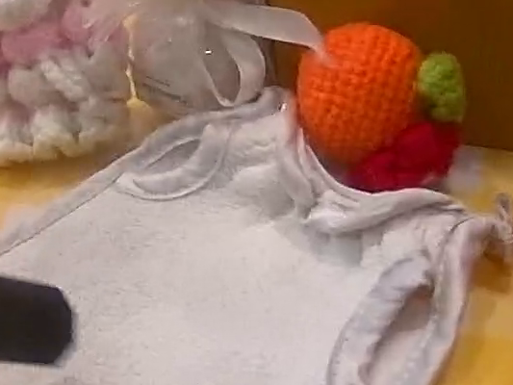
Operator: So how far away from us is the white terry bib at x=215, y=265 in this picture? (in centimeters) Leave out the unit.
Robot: 20.3
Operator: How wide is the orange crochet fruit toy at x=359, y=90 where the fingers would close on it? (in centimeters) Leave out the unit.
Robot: 3.4
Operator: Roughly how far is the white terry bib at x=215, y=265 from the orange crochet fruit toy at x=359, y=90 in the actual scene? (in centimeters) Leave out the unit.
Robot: 6.4
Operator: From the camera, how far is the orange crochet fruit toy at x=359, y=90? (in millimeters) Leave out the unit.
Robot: 194
